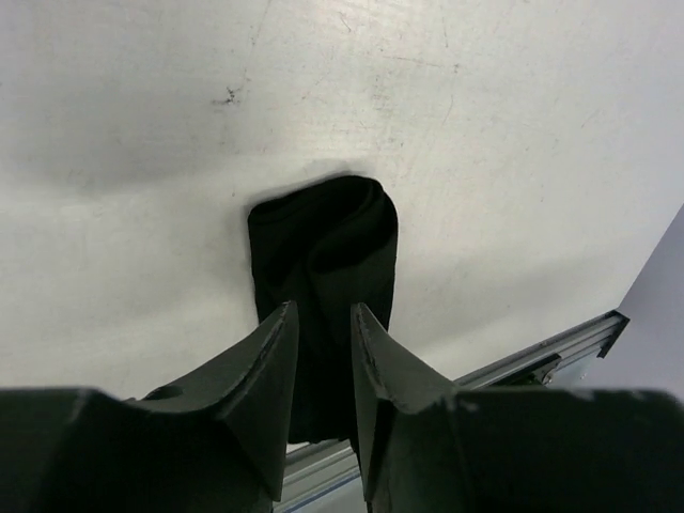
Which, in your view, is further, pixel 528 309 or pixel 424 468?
pixel 528 309

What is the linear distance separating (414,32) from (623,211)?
1.387ft

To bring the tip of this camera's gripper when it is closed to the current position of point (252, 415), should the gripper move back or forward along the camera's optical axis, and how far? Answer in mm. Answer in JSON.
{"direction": "back", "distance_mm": 70}

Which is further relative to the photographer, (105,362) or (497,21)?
(497,21)

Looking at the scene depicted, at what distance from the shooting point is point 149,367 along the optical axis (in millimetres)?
232

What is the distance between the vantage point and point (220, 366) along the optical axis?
8.9 centimetres

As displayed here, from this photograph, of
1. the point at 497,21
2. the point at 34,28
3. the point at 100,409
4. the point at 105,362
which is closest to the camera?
the point at 100,409

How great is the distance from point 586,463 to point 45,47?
0.598 ft

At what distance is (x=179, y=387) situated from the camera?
0.077 m

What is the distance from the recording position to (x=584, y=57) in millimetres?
305

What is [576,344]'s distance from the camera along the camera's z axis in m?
0.684

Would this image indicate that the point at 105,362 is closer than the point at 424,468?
No

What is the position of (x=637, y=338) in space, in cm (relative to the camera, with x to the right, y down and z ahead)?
(53.7, 13.9, 74.9)

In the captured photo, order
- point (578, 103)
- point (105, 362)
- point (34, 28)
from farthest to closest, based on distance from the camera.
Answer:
point (578, 103), point (105, 362), point (34, 28)

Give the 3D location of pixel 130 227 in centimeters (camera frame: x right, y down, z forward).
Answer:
(-9.3, -1.5, 18.7)

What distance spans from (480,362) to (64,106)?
0.472 meters

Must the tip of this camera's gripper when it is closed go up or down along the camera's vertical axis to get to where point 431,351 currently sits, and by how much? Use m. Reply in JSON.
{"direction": "down", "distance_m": 0.071}

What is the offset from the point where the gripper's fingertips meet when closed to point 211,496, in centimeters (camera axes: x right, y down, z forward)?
(-1.4, 1.8, -8.7)

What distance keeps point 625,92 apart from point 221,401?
1.428 ft

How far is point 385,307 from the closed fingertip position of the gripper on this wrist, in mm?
166

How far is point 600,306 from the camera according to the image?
0.653m

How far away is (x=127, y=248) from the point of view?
0.191m

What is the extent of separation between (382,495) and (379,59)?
20.2cm

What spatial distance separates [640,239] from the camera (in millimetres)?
598

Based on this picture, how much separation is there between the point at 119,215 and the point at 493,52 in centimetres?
22.9

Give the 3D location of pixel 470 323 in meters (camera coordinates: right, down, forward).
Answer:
(0.133, 0.063, 0.428)

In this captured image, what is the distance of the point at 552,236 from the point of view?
43.0 cm
